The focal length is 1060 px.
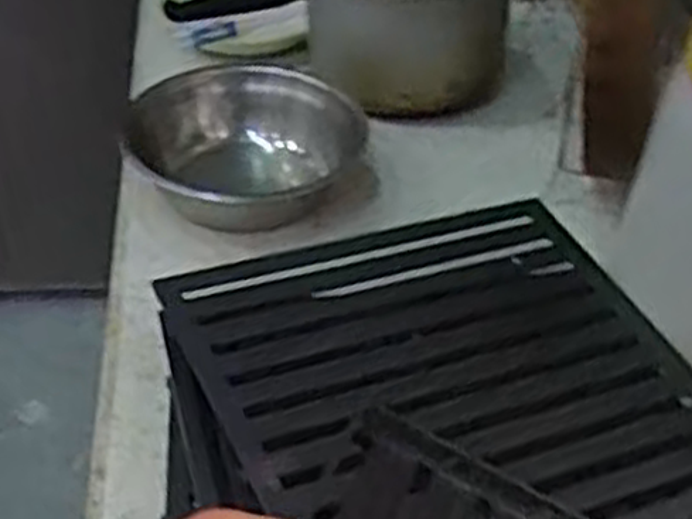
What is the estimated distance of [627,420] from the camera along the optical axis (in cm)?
72.3

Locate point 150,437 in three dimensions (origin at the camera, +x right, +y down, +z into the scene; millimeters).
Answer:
(-136, 125, 729)

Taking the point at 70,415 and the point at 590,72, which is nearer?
the point at 590,72

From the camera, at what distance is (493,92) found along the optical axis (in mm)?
1113

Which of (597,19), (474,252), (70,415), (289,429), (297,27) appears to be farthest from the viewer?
(70,415)

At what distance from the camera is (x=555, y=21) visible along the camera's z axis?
1312mm

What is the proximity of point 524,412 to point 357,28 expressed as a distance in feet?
1.51

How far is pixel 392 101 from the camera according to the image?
1.04m

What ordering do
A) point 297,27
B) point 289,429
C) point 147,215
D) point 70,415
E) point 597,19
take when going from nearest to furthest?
point 289,429, point 597,19, point 147,215, point 297,27, point 70,415

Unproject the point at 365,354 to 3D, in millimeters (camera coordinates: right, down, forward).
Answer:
(13, 65, 732)

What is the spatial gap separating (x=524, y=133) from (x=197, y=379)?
1.574 feet

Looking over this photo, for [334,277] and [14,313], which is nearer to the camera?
[334,277]

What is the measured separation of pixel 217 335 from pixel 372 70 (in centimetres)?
40.0

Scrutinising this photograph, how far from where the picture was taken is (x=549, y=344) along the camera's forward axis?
764mm

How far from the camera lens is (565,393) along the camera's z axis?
73.1 cm

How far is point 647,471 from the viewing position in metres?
0.70

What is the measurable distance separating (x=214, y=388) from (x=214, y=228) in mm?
229

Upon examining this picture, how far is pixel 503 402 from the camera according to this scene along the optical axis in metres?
0.72

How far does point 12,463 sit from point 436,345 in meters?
1.14

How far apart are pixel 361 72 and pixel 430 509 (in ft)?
2.17

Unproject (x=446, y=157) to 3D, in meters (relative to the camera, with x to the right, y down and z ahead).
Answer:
(0.094, -0.097, 1.019)

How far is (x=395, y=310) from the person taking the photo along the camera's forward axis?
76.5 cm

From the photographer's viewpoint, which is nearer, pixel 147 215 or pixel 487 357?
pixel 487 357
